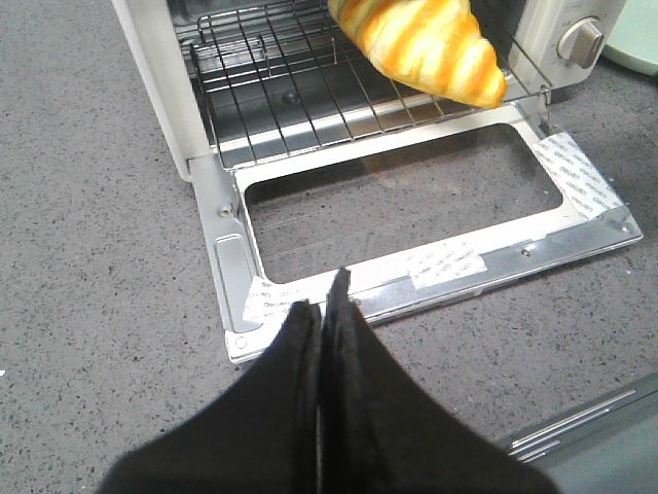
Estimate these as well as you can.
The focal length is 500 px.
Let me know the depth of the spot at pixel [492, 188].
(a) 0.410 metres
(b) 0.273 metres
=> a
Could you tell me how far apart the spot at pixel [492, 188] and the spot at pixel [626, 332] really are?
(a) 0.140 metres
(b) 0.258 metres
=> a
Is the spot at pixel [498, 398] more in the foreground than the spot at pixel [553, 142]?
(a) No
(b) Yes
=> b
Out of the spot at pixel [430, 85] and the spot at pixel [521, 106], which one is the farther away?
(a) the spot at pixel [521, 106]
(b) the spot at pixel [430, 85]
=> a
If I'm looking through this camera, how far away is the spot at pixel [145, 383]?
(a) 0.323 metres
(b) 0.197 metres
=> a
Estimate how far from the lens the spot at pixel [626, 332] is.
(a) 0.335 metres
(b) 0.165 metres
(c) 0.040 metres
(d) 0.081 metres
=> a
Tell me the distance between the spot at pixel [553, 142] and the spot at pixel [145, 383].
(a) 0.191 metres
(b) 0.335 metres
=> b
